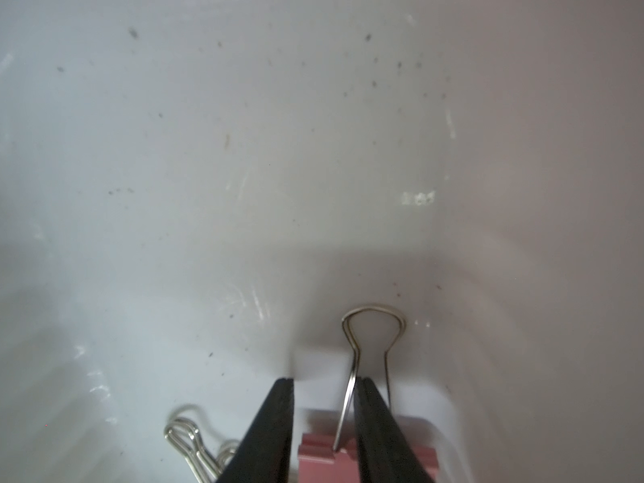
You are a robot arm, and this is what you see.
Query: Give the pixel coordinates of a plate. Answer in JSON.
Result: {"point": null}
Query: Give the pixel coordinates of the pink binder clip. Answer in JSON.
Result: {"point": [316, 449]}
Query: Depth estimate for the point at (325,252), please. (in meters) Round it. Answer in JSON.
Result: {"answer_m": 0.08}
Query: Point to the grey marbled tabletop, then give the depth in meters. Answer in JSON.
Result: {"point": null, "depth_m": null}
